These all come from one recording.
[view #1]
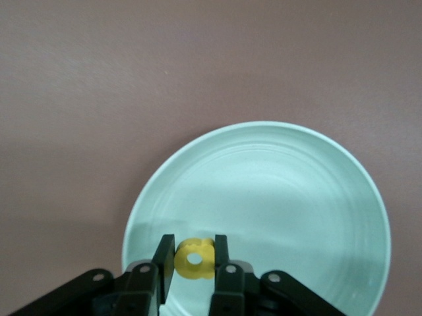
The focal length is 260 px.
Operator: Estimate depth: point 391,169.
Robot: 0.214 m
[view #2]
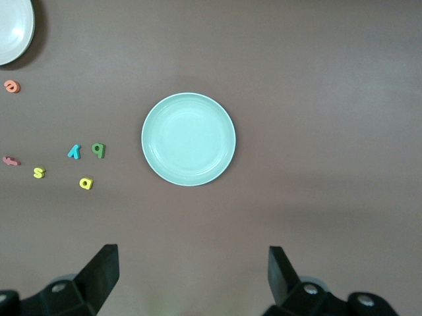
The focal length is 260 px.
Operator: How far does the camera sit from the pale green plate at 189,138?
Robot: 0.557 m
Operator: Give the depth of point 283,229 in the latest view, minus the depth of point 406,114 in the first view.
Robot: 0.384 m
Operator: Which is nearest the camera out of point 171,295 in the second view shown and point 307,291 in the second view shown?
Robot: point 307,291 in the second view shown
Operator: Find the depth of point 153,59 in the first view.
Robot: 0.194 m
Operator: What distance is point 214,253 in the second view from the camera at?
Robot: 0.613 m
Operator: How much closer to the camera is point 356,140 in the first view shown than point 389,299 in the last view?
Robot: 0.410 m
